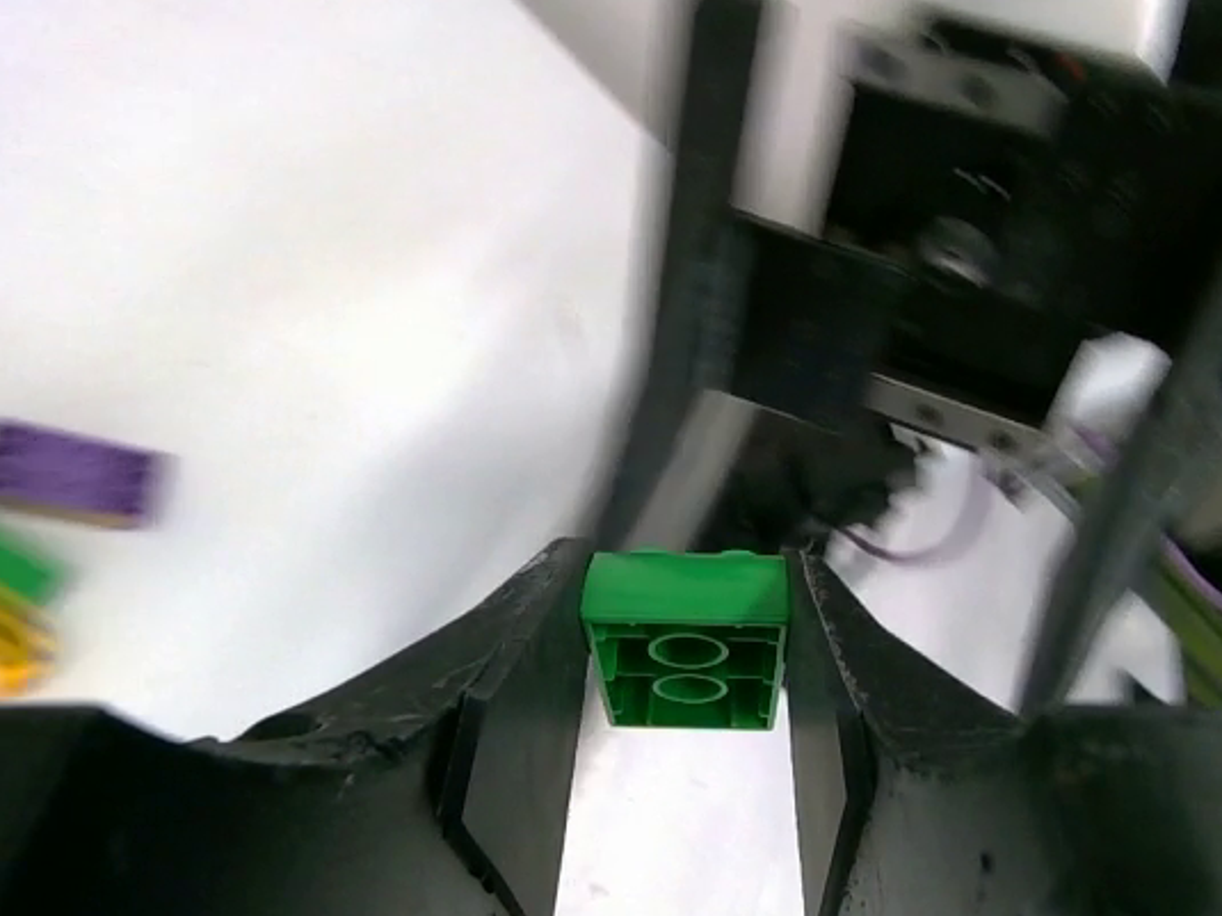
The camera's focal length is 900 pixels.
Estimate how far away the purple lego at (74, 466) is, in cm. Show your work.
Physical span: about 3.2 cm
Edge pixels: (65, 515), (81, 437)
Span in pixels = sqrt((81 - 65)^2 + (515 - 437)^2) = 80 px
Depth = focal length * physical span / span in pixels = 900 * 3.2 / 80 = 36.0 cm
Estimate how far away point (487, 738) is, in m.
0.084
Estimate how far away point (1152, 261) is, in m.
0.184
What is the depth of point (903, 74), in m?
0.187
